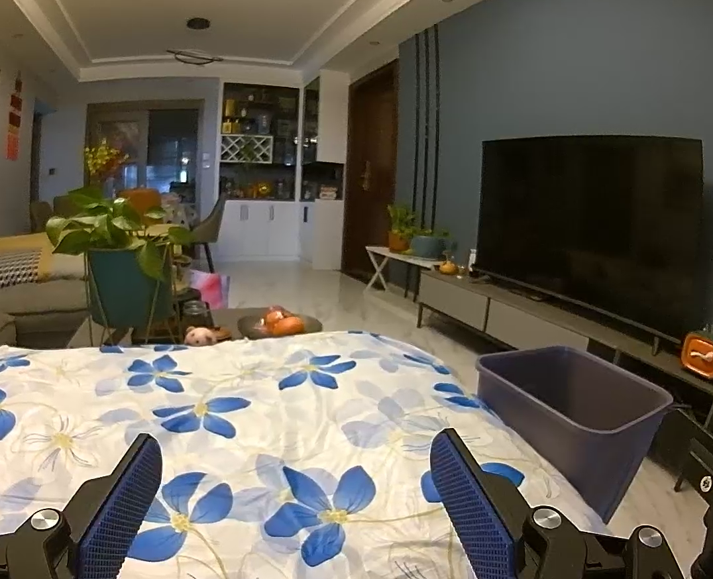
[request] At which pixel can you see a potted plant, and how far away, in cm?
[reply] (122, 257), 60 cm
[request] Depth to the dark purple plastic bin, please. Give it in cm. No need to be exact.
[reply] Around 55 cm
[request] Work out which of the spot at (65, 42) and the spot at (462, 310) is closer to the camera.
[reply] The spot at (462, 310)
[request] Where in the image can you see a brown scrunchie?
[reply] Not in frame
